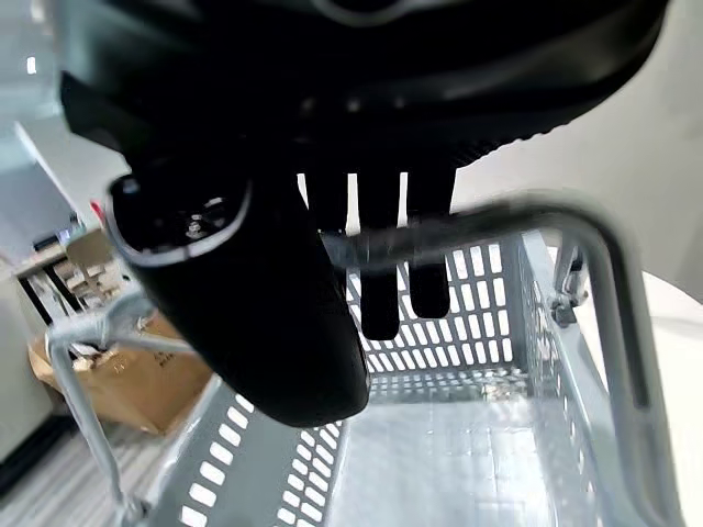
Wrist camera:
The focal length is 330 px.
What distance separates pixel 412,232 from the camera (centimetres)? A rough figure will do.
about 10 centimetres
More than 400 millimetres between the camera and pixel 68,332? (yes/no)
no
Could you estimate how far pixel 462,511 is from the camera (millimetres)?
about 296 millimetres
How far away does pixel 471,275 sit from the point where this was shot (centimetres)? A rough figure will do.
about 32 centimetres
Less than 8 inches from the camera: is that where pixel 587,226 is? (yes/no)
yes
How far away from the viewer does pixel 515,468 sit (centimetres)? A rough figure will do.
about 31 centimetres
